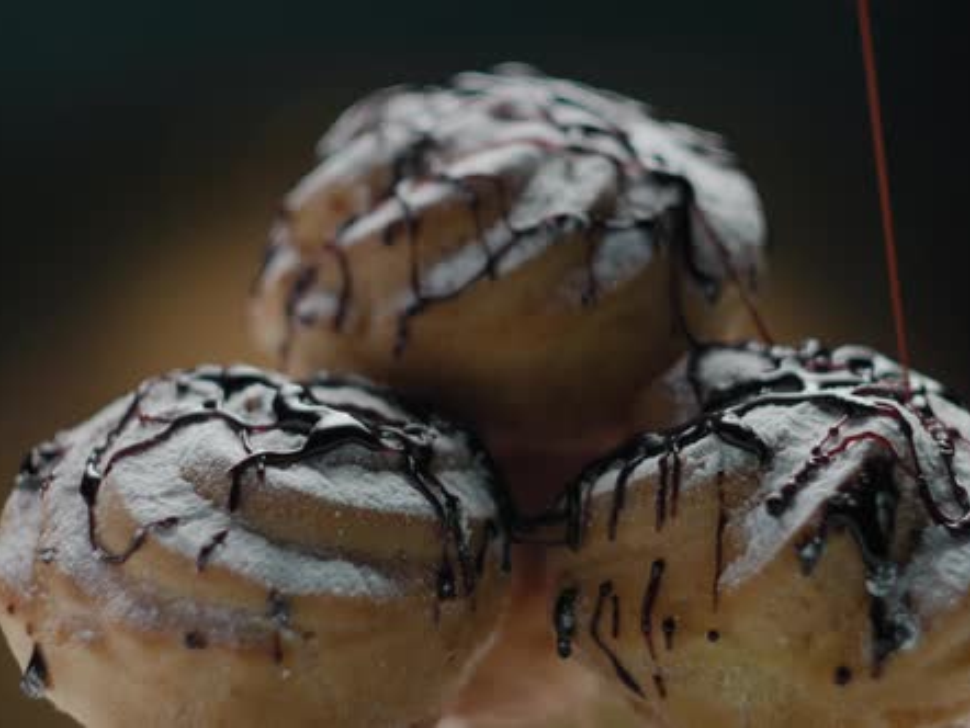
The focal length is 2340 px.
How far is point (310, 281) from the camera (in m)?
0.28
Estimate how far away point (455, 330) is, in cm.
26.4
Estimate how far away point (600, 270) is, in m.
0.27
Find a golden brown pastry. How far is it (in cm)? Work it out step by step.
Pixel: (512, 255)
Edges: (266, 264), (758, 246)
Span in the image = sqrt((758 - 266)**2 + (264 - 246)**2) = 492 px
Real span ~ 5.7 cm
Depth = focal length * real span / span in the image = 2340 * 5.7 / 492 = 27.1 cm
